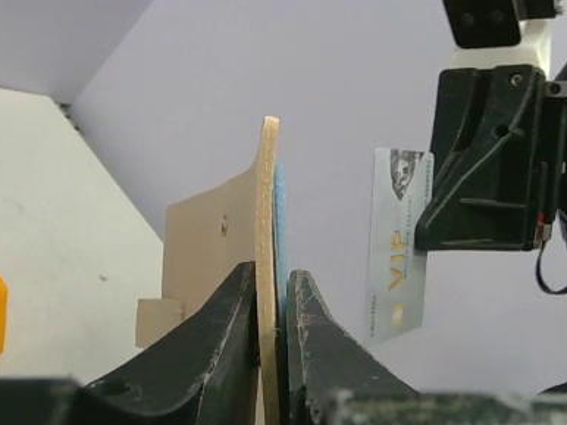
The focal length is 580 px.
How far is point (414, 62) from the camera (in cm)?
85.7
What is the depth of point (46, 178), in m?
0.839
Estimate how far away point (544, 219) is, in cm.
31.7
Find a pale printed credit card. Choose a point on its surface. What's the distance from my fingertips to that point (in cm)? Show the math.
Where the fingertips would meet: pixel (274, 282), depth ~ 14.9 cm
Pale printed credit card: pixel (403, 180), depth ~ 25.6 cm
Forward = object depth - fingertip depth = 25.6 - 14.9 = 10.7 cm
Right of the fingertips ~ 5.3 cm
Down from the fingertips ~ -3.3 cm
Total distance = sqrt(forward**2 + right**2 + down**2) = sqrt(10.7**2 + 5.3**2 + (-3.3)**2) = 12.4 cm
